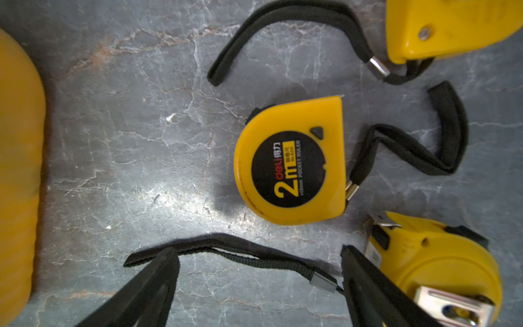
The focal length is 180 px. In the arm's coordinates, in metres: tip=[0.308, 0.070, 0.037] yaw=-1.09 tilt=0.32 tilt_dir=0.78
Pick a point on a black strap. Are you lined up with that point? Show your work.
Black strap: pixel (240, 255)
Going straight down, the gripper lands at: (263, 230)
Error right in the image ≈ -0.016 m
Error up in the image ≈ -0.019 m
Image right, in the arm's axes = (cos(yaw), sin(yaw)) = (cos(-1.09), sin(-1.09)) = (0.462, -0.887)
Image up, in the arm's axes = (-sin(yaw), cos(yaw)) = (0.887, 0.462)
Move = error right · image right + error up · image up = -0.016 · (0.462, -0.887) + (-0.019) · (0.887, 0.462) = (-0.024, 0.005) m
New position = tip + move = (0.308, 0.070) + (-0.024, 0.005) = (0.284, 0.075) m
Length of the move = √((-0.024)² + 0.005²) = 0.025 m
Lined up (within 0.02 m)? 0.025 ≥ 0.02, so no
